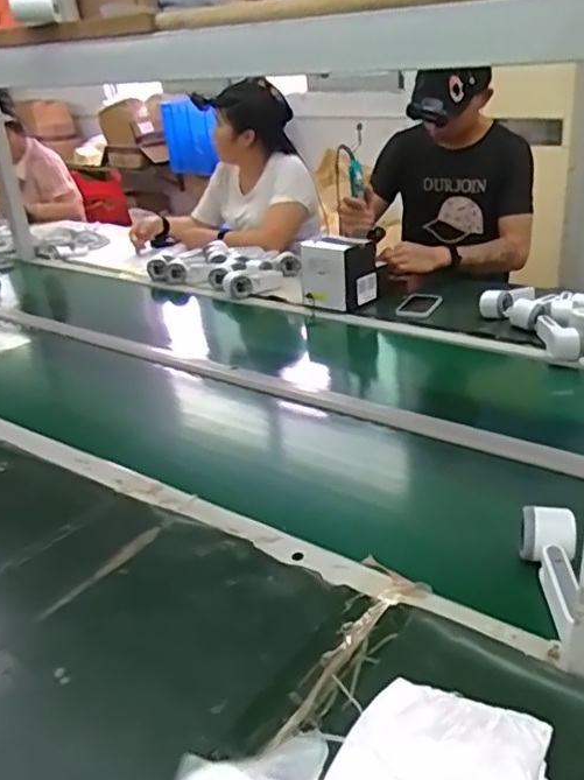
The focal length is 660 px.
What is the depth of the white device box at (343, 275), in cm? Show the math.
Opposite edges: (299, 276), (377, 276)
Actual span ≈ 18.0 cm
Span in pixels = 377 - 299 = 78 px
Depth = focal length * actual span / span in pixels = 660 * 18.0 / 78 = 152.3 cm
